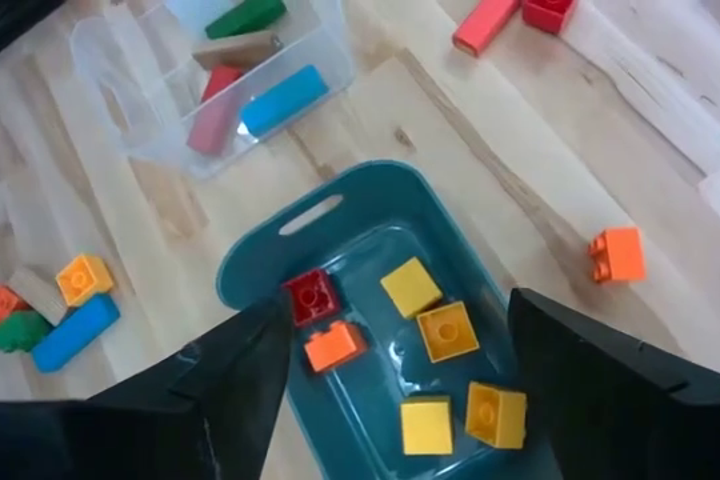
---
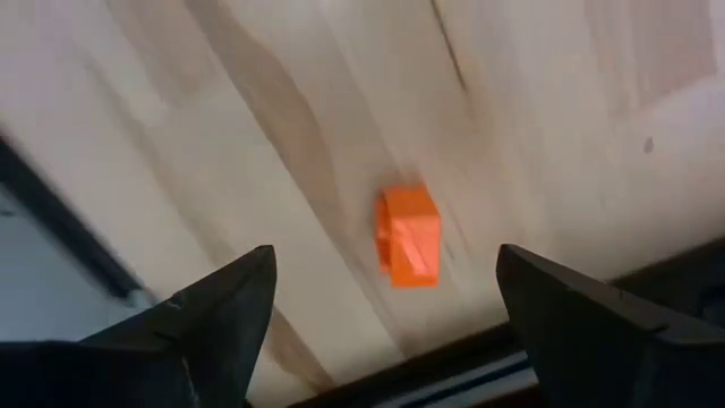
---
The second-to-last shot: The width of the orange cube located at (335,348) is 24 mm.
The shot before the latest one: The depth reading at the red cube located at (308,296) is 312 mm.
